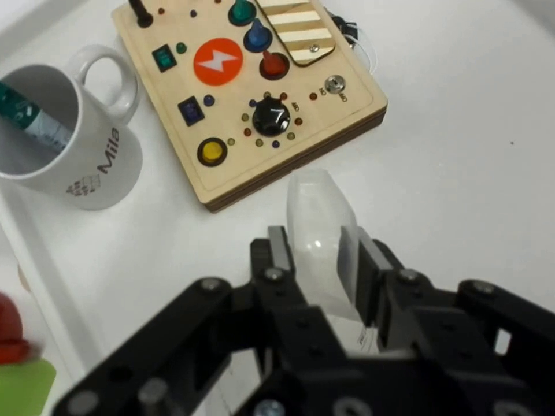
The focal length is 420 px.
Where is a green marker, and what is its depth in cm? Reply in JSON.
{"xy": [23, 113], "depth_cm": 28.4}
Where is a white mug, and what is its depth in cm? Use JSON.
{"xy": [87, 175], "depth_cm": 29.4}
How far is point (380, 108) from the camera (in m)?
0.300
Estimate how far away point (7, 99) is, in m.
0.278
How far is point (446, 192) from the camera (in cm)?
30.3
